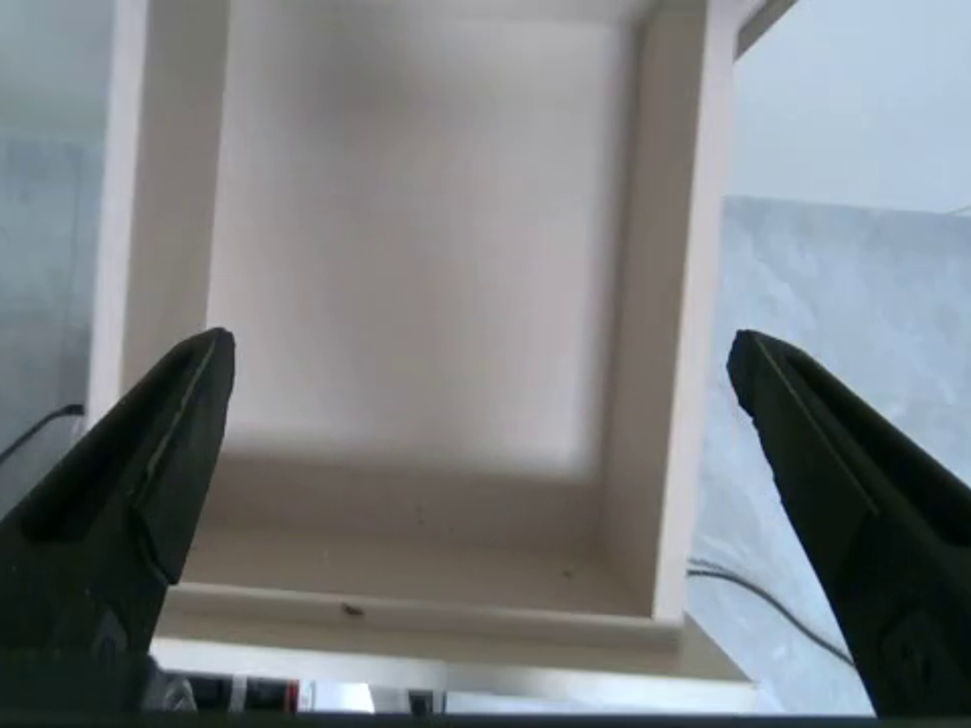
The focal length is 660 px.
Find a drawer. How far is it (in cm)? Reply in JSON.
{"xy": [415, 172], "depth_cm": 53.6}
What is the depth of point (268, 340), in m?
0.528
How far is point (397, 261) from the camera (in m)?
0.537
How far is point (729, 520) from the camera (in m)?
0.880
